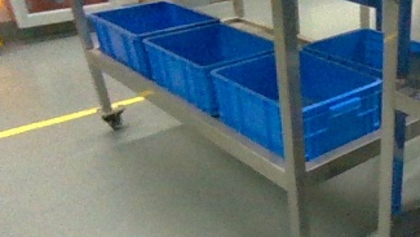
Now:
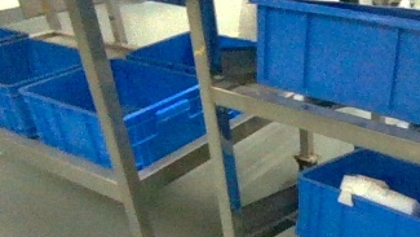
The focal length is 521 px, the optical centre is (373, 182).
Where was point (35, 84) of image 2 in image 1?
[225, 68]
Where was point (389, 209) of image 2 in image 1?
out of view
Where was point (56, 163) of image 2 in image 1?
[232, 144]
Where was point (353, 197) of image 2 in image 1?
out of view
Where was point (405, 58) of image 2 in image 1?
out of view
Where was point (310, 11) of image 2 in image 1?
out of view
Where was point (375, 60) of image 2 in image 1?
out of view
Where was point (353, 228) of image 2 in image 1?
out of view
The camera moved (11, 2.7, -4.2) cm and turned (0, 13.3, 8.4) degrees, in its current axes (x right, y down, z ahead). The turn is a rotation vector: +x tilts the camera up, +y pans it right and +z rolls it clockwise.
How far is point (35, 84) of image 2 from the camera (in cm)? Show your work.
Same point in image 1: (225, 68)
Lens distortion: small
With the camera's turn undone = (225, 68) rotated by (0, -13.3, -8.4) degrees = (65, 91)
Disparity in x = 65 - 35 = 30 px
Pixels from centre = 65 - 373 = -308 px
Depth = (focal length * move right - pixels from centre * move ahead) / disparity = (521 * 11 - (-308) * (-4.2)) / 30 = (5731 - 1293.6) / 30 = 4437.4 / 30 = 147.9 cm
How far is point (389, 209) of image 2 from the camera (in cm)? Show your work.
Same point in image 1: out of view, so can't triangulate
Depth by eye ~ 114.7 cm
